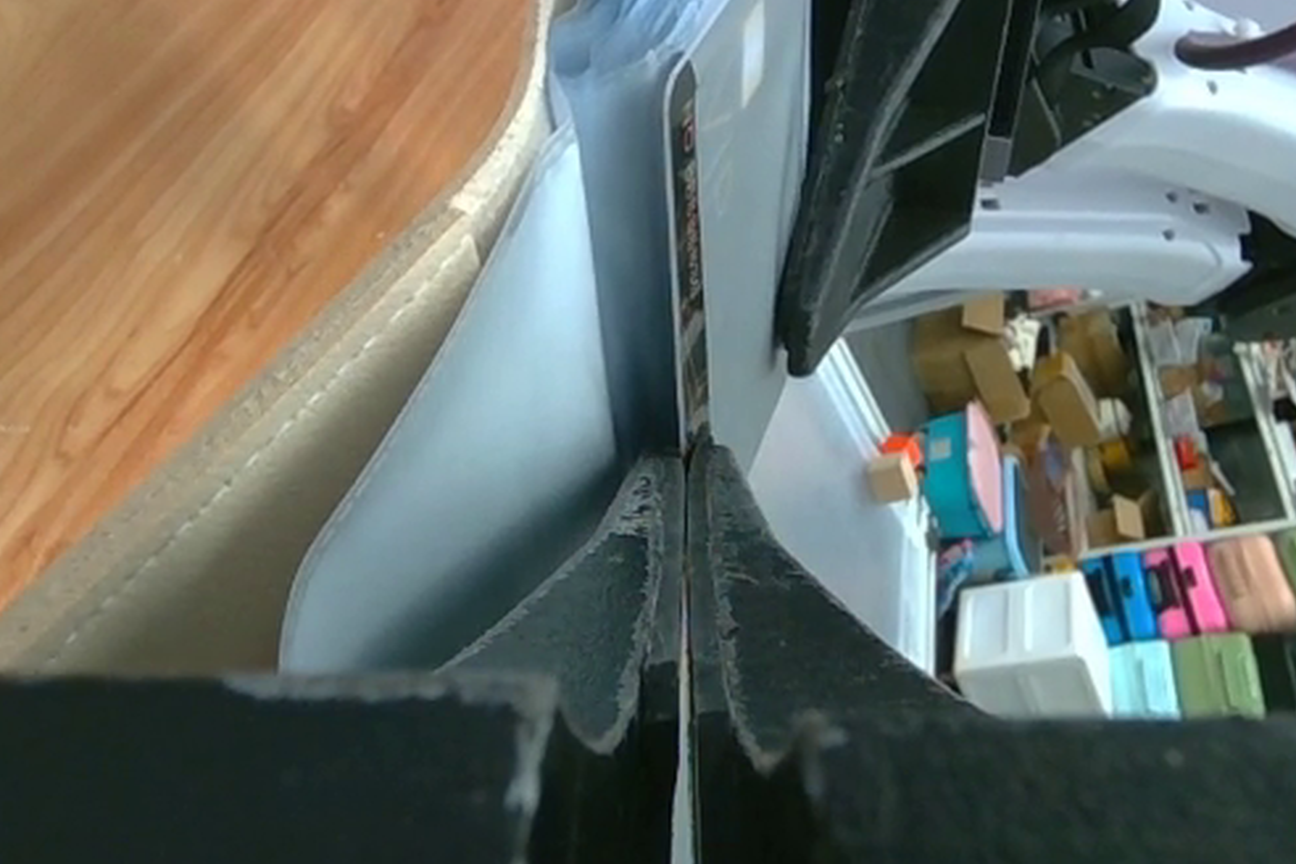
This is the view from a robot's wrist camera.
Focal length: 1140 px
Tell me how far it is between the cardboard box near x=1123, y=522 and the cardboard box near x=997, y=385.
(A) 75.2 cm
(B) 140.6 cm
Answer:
A
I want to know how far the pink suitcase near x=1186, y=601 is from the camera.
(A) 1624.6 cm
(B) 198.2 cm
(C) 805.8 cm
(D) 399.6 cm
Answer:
D
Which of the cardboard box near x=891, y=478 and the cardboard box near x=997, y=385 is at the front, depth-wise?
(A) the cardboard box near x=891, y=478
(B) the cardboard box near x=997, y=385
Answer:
A
